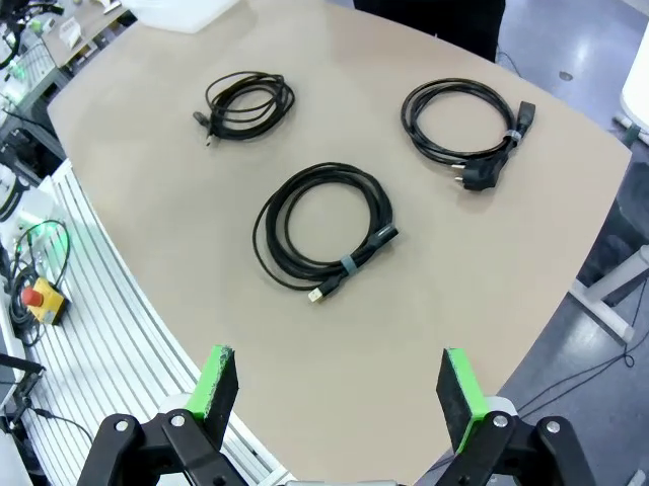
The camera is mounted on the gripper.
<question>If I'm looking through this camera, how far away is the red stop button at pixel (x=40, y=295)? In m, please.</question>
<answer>0.607 meters</answer>
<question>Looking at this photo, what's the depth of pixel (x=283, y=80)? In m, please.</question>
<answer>0.524 meters</answer>
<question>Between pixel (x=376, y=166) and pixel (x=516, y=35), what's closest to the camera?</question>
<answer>pixel (x=376, y=166)</answer>
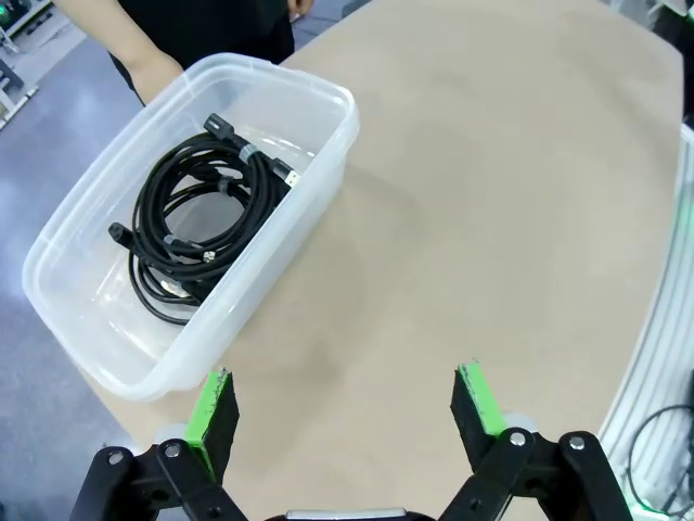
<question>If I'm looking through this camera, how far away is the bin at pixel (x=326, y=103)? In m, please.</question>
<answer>0.359 meters</answer>
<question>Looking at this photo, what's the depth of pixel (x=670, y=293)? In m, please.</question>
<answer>0.514 meters</answer>
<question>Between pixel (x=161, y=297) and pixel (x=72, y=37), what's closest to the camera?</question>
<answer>pixel (x=161, y=297)</answer>
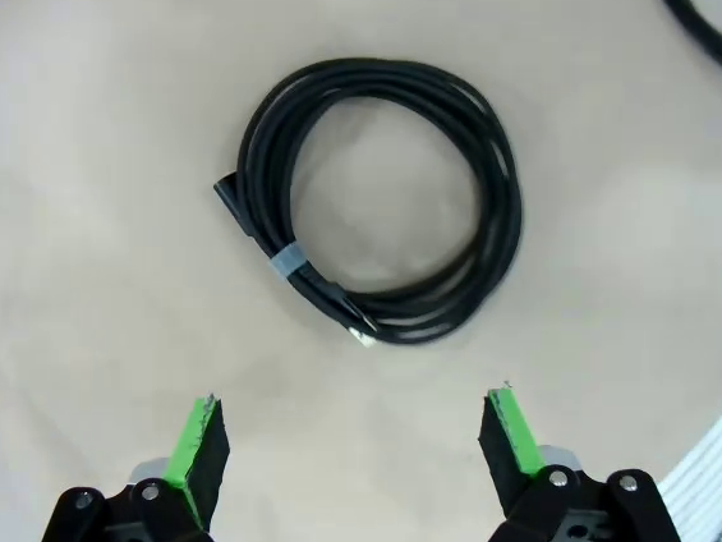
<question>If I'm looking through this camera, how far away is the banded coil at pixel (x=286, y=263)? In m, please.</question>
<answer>0.211 meters</answer>
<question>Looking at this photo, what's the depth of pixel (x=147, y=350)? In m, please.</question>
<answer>0.235 meters</answer>
